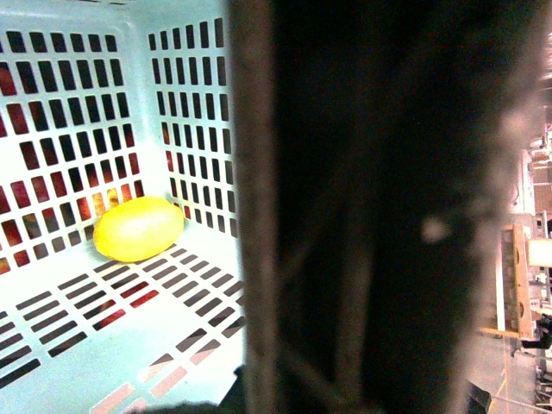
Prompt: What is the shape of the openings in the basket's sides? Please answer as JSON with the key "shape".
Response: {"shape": "rectangular"}

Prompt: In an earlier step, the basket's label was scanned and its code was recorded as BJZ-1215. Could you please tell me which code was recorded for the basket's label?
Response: BJZ-1215

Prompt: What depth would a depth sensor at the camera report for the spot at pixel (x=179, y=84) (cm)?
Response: 29

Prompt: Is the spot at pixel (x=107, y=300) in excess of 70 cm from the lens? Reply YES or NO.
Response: NO

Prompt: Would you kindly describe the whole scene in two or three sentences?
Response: A pale basket with rows of slots holds a single yellow, lemon-like item near its corner. A large dark, out-of-focus object runs from top to bottom across the view. To the right, part of a room is visible, stretched by the wide-angle lens.

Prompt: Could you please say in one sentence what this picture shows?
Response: A close-up view shows a yellow, lemon-like object inside a pale slotted basket, with a large dark, blurry object blocking much of the view.

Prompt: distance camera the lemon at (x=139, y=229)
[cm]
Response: 31

